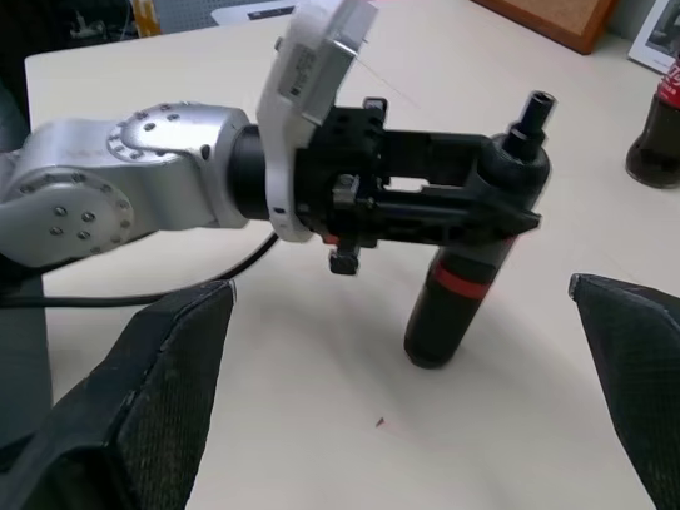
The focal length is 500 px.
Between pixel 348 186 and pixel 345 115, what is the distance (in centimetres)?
4.1

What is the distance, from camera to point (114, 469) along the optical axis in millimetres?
57

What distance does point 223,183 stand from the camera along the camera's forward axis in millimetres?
238

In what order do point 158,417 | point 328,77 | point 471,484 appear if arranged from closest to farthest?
point 158,417
point 328,77
point 471,484

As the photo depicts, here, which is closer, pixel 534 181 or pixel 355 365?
pixel 534 181

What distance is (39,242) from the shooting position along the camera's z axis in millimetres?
244

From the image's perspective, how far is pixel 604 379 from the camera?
89 mm

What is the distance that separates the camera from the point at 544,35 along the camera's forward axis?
2.229 ft

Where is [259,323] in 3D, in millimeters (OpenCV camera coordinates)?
(-52, 45, 327)

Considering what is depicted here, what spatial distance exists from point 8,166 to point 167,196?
85 mm

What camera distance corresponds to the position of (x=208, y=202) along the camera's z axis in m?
0.247

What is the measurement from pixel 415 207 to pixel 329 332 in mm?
131

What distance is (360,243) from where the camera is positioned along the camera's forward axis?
237mm

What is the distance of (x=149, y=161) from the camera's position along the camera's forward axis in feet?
0.749

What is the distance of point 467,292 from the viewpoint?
0.852 ft

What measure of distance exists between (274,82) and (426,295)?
5.65 inches

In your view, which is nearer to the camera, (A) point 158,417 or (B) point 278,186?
(A) point 158,417

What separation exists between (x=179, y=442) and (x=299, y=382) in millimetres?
229

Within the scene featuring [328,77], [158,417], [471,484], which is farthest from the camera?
[471,484]

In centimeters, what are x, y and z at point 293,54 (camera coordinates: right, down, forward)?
(-1.8, -7.8, 19.0)

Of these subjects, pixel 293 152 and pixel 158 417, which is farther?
pixel 293 152

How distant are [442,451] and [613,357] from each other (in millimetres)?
202

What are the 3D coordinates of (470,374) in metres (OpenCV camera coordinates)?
(0.080, 0.073, 0.300)
